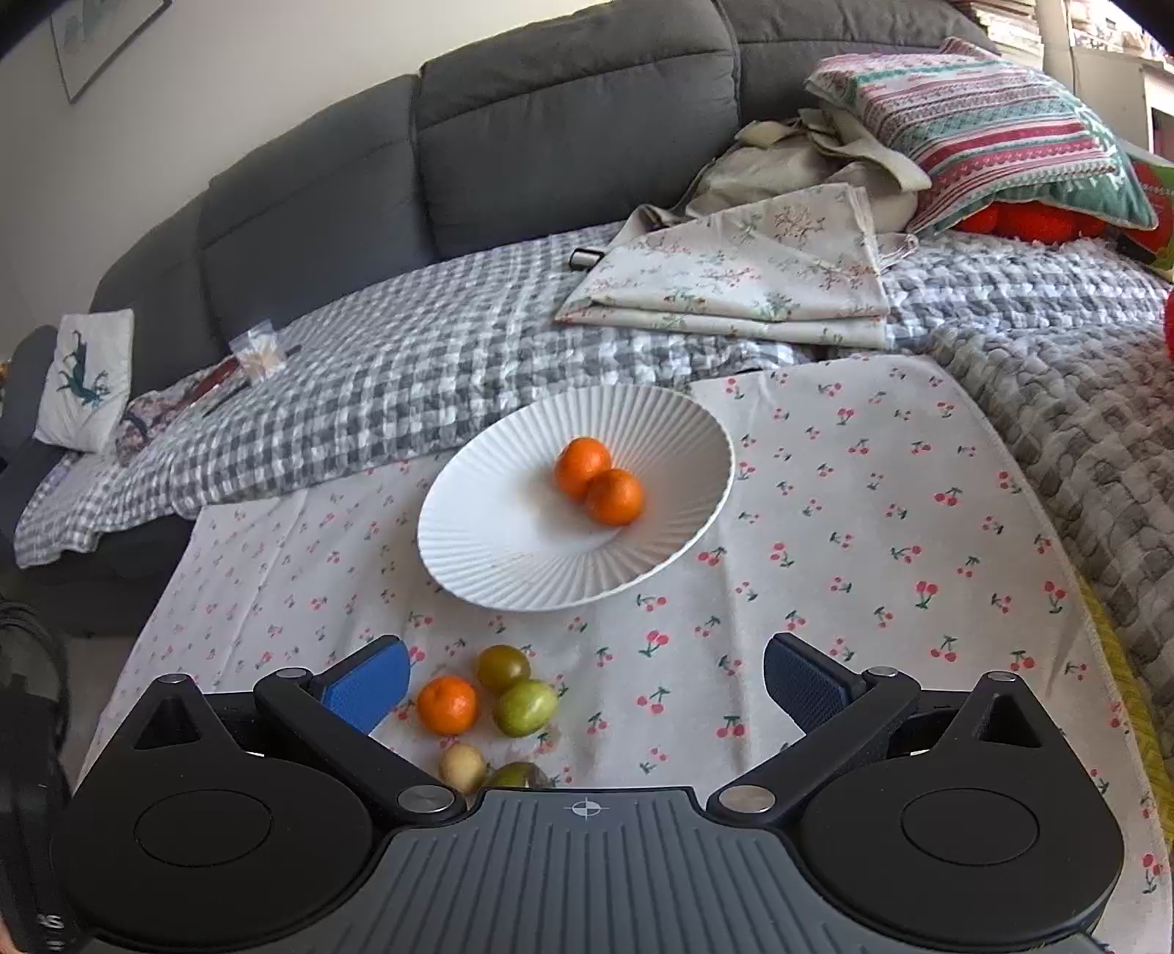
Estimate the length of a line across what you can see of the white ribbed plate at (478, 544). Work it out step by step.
Physical size ≈ 21.4 cm
Edge pixels: (422, 561), (727, 434)
Apparent size = sqrt((727 - 422)^2 + (561 - 434)^2) = 330 px
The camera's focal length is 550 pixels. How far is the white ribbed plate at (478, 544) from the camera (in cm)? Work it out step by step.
Depth = focal length * physical size / apparent size = 550 * 21.4 / 330 = 35.7 cm
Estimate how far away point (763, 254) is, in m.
0.507
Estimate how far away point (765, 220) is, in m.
0.510
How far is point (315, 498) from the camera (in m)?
0.517
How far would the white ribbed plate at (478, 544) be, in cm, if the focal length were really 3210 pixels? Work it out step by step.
Depth = focal length * physical size / apparent size = 3210 * 21.4 / 330 = 208.2 cm
